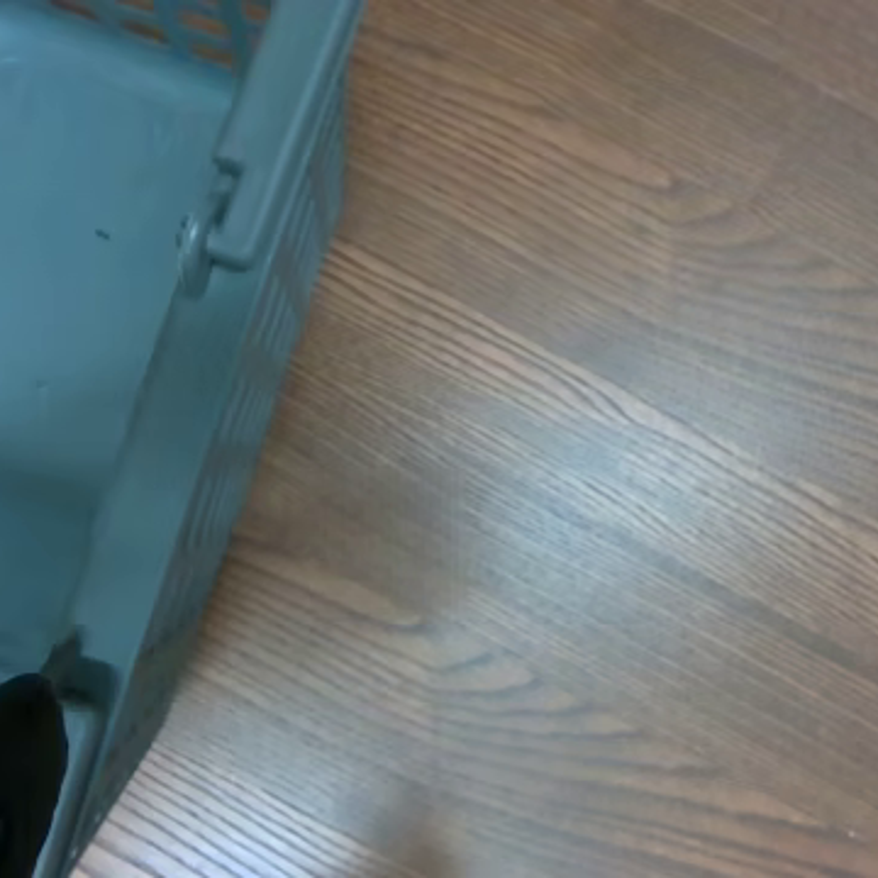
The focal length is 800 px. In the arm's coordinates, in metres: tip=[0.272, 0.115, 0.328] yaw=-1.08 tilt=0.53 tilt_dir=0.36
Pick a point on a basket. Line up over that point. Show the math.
Basket: pixel (13, 184)
Where the gripper would land: (419, 544)
Offset right in the image ≈ -0.216 m
Offset up in the image ≈ 0.187 m
Image right, in the arm's axes = (cos(yaw), sin(yaw)) = (cos(-1.08), sin(-1.08)) = (0.471, -0.882)
Image up, in the arm's axes = (-sin(yaw), cos(yaw)) = (0.882, 0.471)
Move = offset right × image right + offset up × image up = -0.216 × (0.471, -0.882) + 0.187 × (0.882, 0.471) = (0.063, 0.279) m
Goal = tip + move = (0.272, 0.115) + (0.063, 0.279) = (0.335, 0.394) m
Distance to move = √(0.063² + 0.279²) = 0.286 m
Lined up before the move (within 0.02 m)? 0.286 ≥ 0.02, so no
